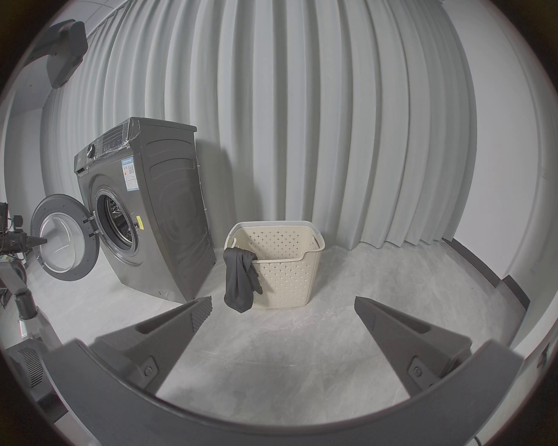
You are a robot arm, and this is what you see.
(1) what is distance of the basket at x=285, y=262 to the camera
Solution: about 53.4 centimeters
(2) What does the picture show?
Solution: A wide-angle view past two gripper fingers shows a dark front-loading washing machine with its door open, beside a cream basket with a dark cloth over its edge, in front of a pale curtain.
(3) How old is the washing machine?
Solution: Can't tell from the photo.
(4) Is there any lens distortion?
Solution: Yes, a strong fisheye effect.
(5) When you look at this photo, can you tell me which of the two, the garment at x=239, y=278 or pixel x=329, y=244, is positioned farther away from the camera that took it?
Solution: pixel x=329, y=244
